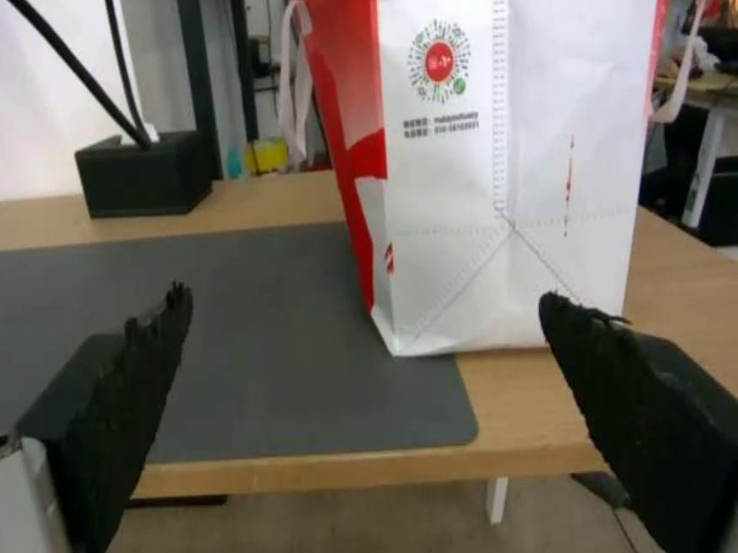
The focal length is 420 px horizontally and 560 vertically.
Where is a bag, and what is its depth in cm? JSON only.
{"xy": [483, 116], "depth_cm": 32.9}
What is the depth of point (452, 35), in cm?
31.9
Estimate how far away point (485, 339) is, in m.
0.39
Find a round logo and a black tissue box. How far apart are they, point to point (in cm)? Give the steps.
Round logo: at (441, 48), depth ≈ 32.2 cm
Black tissue box: at (128, 180), depth ≈ 74.3 cm
Gap across the image ≈ 45.3 cm
Depth gap = 74.3 − 32.2 = 42.1 cm
Distance = √(gap across the image² + depth gap²) = √(45.3² + 42.1²) = 61.8 cm
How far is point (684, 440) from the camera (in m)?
0.08
